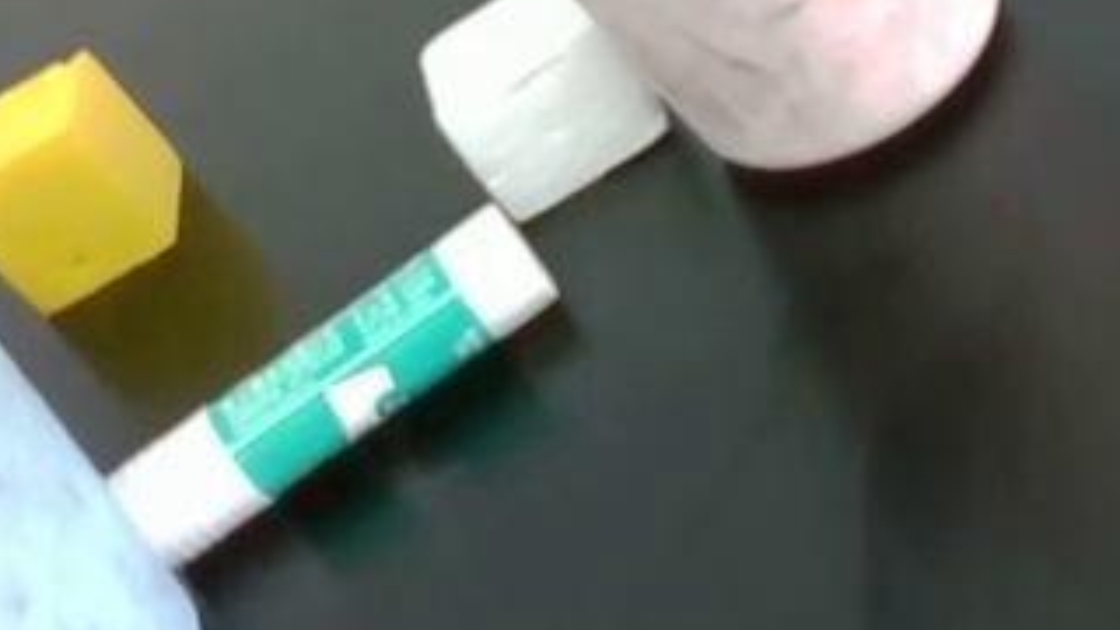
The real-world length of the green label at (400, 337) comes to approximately four centimetres.
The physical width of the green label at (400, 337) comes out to two centimetres.
